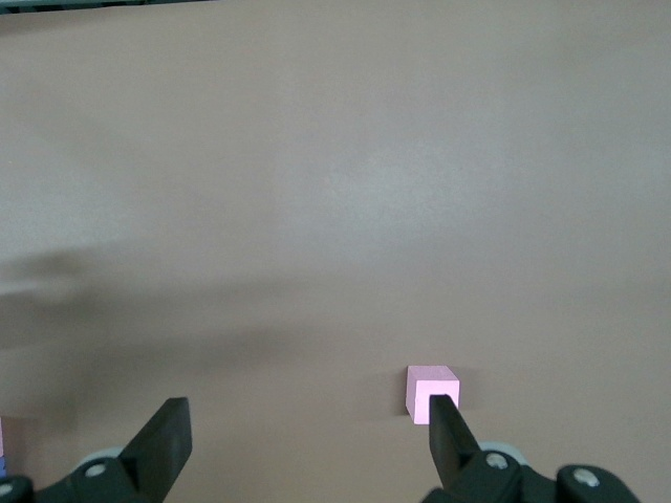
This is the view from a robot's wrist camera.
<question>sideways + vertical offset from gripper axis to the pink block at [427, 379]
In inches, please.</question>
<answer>right: 5.4 / down: 6.2</answer>
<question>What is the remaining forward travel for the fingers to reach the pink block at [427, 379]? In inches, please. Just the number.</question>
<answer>14.7</answer>
